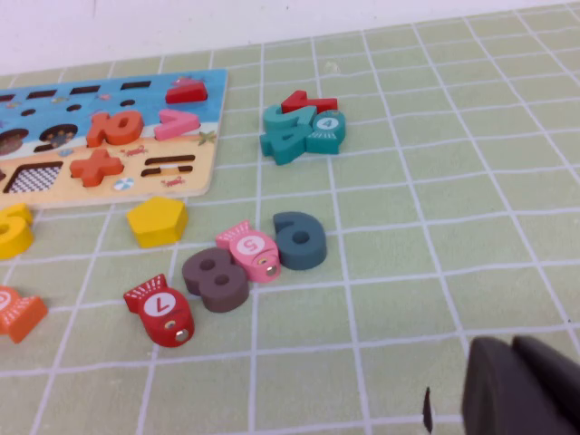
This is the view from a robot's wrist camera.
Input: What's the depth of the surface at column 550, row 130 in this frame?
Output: Approximately 0.371 meters.
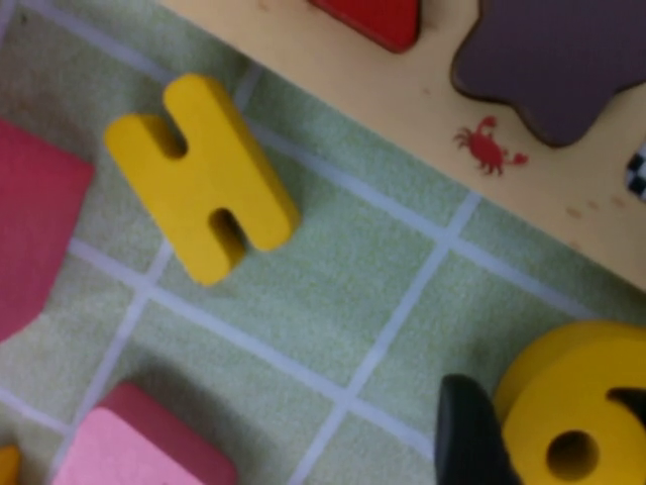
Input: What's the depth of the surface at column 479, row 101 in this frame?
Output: Approximately 0.108 meters.
